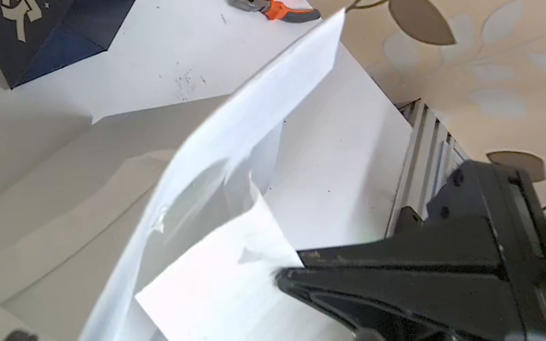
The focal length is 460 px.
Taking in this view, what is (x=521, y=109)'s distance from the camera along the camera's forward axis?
742mm

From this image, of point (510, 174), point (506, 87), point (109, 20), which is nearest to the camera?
point (510, 174)

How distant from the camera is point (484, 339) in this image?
0.191 meters

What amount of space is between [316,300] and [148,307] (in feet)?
0.249

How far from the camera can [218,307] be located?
213 millimetres

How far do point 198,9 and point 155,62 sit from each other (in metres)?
0.101

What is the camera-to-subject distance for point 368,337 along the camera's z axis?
0.099 meters

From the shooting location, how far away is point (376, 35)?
0.742 metres

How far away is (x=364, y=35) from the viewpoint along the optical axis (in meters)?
0.748

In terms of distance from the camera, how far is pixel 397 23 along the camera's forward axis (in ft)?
2.354

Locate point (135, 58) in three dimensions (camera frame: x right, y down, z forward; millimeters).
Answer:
(-135, -102, 421)

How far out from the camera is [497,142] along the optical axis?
792 millimetres

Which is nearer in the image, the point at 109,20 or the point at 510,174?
the point at 510,174

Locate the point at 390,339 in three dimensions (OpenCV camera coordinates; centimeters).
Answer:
(4.8, 6.7, 22.6)

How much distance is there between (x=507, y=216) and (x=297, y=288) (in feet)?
0.299

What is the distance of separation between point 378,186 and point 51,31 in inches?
17.90

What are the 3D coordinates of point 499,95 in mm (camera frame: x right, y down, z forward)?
(327, -112, 741)

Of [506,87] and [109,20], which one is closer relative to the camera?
[109,20]

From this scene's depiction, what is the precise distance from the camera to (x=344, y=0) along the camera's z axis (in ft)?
2.363

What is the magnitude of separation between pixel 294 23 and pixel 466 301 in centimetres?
48.0

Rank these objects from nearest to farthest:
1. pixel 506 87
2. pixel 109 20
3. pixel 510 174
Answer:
pixel 510 174, pixel 109 20, pixel 506 87

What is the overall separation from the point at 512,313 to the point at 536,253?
0.031 m
